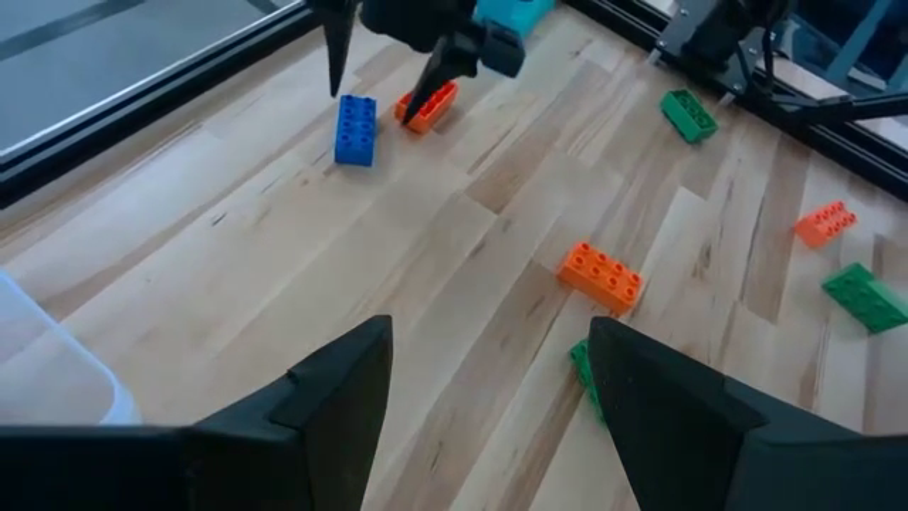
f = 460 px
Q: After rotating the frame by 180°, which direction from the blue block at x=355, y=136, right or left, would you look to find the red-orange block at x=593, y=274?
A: left
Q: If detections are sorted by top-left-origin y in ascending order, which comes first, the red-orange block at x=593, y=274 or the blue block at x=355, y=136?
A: the blue block
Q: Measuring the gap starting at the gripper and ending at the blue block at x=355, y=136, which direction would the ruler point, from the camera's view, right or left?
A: left
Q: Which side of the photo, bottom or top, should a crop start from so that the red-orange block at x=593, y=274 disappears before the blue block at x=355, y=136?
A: bottom
